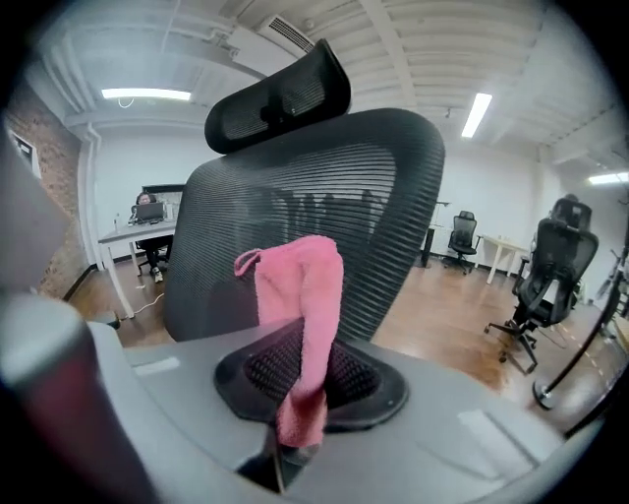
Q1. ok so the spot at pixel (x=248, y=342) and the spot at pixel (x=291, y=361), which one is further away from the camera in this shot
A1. spot at pixel (x=291, y=361)

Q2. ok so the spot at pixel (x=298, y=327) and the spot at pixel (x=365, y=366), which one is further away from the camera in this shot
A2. spot at pixel (x=298, y=327)

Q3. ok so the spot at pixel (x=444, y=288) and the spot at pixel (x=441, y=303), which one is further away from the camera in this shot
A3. spot at pixel (x=444, y=288)

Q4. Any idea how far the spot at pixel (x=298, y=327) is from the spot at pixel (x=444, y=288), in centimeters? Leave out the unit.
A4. 230.4

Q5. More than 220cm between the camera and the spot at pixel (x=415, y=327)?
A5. no

